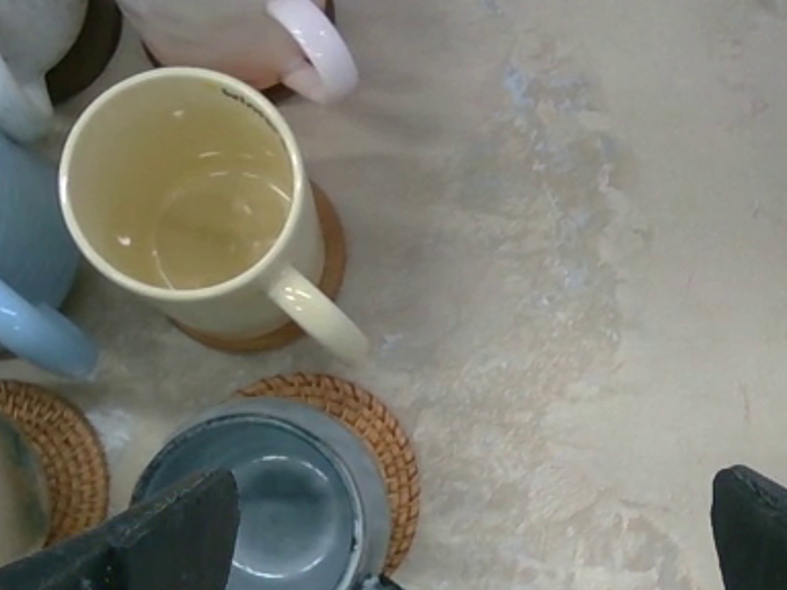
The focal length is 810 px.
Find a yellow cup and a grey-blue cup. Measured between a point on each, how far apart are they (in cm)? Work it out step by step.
Yellow cup: pixel (185, 190), depth ≈ 34.4 cm
Grey-blue cup: pixel (313, 498), depth ≈ 35.4 cm
Gap across the image ≈ 14.3 cm
Depth gap = 35.4 − 34.4 = 1.0 cm
Distance = √(gap across the image² + depth gap²) = √(14.3² + 1.0²) = 14.3 cm
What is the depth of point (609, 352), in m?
0.389
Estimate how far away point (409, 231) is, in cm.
38.3
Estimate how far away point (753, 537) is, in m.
0.129
